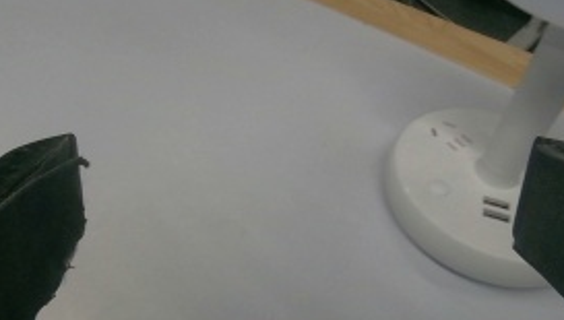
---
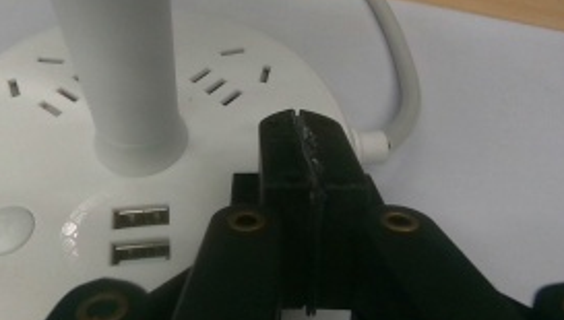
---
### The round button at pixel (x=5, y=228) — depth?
0.099 metres.

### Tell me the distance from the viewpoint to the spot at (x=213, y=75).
0.134 metres.

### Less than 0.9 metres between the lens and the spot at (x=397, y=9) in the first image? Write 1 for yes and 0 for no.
1

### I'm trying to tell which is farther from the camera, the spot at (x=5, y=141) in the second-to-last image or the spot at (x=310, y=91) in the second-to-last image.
The spot at (x=310, y=91) in the second-to-last image.

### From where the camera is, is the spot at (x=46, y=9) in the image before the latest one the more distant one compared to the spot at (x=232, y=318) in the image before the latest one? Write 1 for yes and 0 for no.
1

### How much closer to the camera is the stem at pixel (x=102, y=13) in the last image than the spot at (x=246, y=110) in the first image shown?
0.259 metres.

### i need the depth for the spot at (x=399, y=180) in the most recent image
0.159 metres.

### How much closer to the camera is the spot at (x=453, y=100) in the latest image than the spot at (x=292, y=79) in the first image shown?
0.178 metres.

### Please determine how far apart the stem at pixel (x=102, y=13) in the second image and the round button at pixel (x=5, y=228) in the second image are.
0.058 metres.

